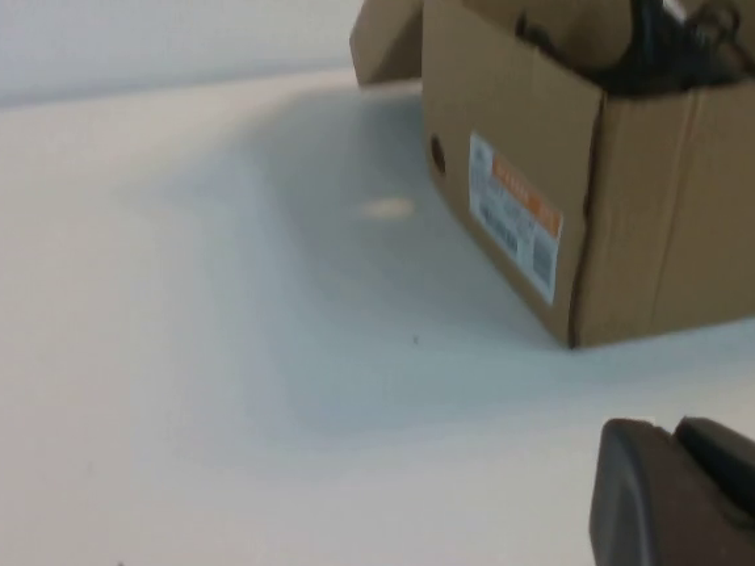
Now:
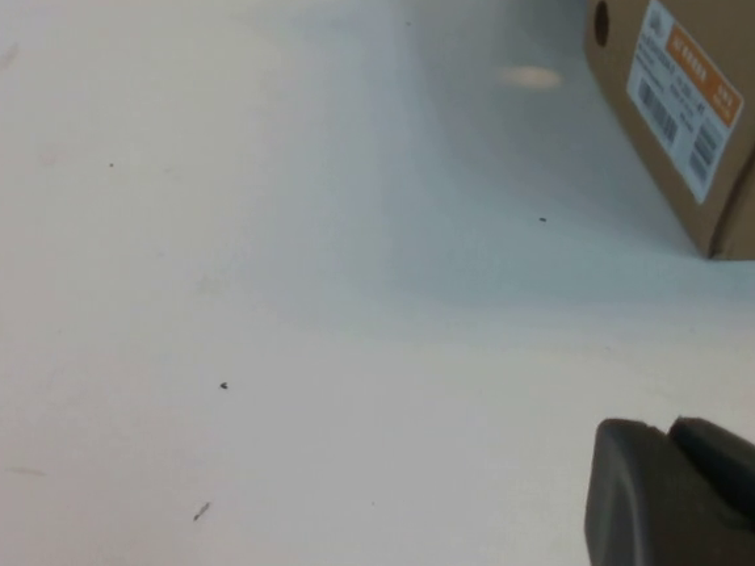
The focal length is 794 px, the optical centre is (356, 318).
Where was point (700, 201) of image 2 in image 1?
[550, 302]
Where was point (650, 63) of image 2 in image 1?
[483, 188]
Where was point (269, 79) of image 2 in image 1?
[147, 255]
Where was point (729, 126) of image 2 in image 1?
[556, 237]
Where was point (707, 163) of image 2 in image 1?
[547, 269]
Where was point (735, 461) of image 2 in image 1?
on the gripper
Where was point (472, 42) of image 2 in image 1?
[329, 186]
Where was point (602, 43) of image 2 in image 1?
[442, 172]
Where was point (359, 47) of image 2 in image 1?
[227, 209]
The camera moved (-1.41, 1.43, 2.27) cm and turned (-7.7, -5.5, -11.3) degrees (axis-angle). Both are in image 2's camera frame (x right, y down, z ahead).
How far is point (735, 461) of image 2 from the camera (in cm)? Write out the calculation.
Match in image 1: it moves with the camera, so can't triangulate
Estimated depth ~ 9.7 cm
